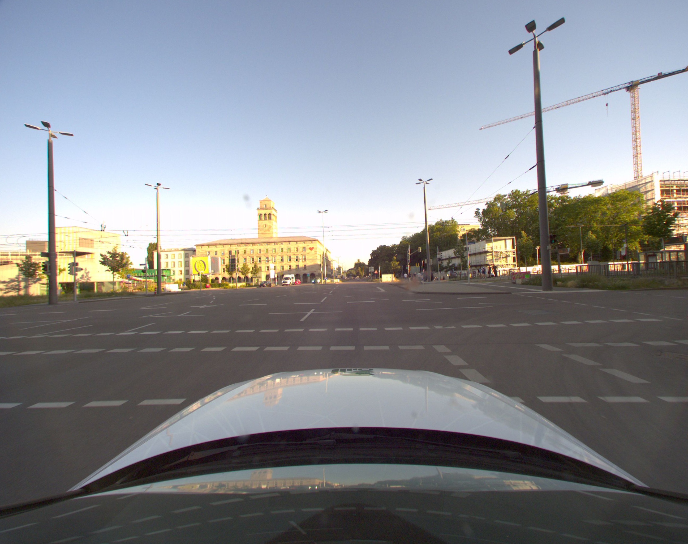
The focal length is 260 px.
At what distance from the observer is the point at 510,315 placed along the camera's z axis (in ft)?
26.6

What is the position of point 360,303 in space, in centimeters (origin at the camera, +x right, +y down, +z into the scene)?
(57, 164, 1294)

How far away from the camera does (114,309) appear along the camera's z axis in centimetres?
1537

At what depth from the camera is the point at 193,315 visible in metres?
10.8

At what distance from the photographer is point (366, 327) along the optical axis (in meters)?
7.32

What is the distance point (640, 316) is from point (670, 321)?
25.4 inches

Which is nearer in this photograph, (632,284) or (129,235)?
(632,284)

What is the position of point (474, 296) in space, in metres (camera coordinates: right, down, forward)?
(6.75, 1.39, 13.85)

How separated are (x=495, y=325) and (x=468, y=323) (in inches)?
26.8

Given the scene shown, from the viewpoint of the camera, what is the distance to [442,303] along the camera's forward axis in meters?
11.6

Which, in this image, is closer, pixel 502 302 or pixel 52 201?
pixel 502 302

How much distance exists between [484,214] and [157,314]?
74619mm

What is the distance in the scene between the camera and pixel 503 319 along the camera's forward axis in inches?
303

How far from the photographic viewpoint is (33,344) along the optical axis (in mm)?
6549

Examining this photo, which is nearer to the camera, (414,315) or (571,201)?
(414,315)

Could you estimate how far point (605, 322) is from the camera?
22.6 ft

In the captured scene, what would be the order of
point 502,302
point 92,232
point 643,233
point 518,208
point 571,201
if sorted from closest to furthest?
point 502,302 → point 643,233 → point 92,232 → point 571,201 → point 518,208

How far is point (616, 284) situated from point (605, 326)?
42.2 ft

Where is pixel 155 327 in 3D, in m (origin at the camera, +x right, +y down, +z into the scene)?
(-6.33, 1.83, 8.41)

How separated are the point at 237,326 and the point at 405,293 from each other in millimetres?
12163

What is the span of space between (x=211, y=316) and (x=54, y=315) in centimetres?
1062

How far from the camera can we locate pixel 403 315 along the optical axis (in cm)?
902

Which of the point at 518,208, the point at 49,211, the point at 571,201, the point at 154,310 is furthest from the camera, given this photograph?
the point at 518,208
